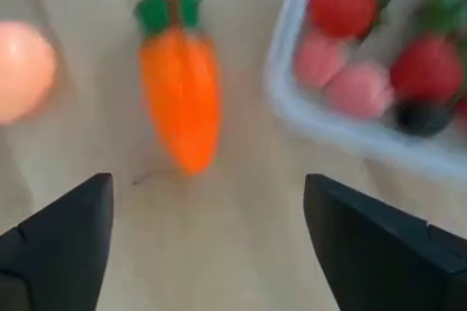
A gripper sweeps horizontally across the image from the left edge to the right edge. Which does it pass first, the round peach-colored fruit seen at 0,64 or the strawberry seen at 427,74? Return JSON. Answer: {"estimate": "the round peach-colored fruit"}
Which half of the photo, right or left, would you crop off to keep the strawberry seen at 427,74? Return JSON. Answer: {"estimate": "left"}
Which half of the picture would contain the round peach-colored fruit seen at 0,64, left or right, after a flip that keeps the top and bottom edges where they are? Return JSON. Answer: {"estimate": "right"}
